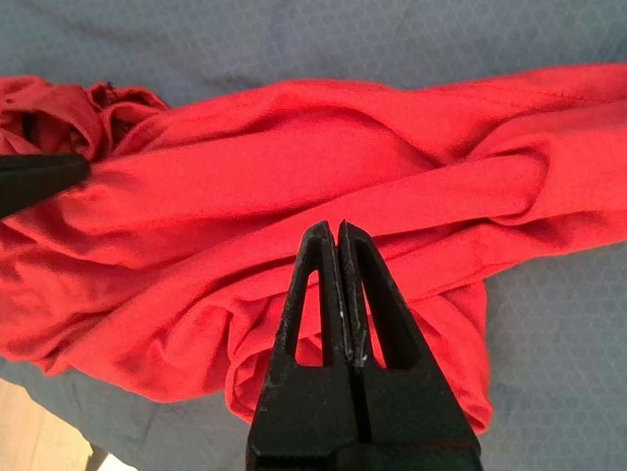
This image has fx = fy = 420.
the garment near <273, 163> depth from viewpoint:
0.209 meters
